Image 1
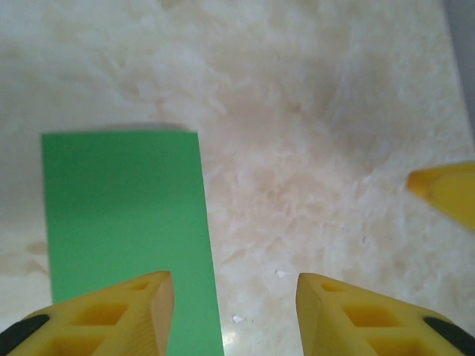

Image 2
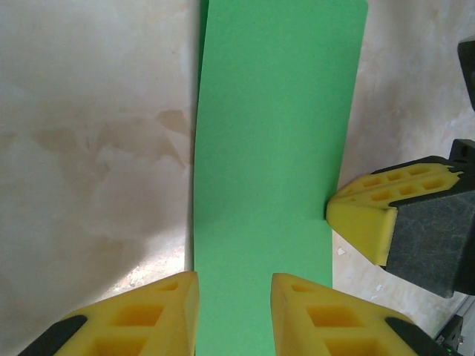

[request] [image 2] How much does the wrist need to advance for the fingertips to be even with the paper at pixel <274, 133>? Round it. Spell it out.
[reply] Six centimetres.
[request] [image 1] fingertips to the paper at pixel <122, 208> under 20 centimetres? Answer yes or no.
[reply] Yes.
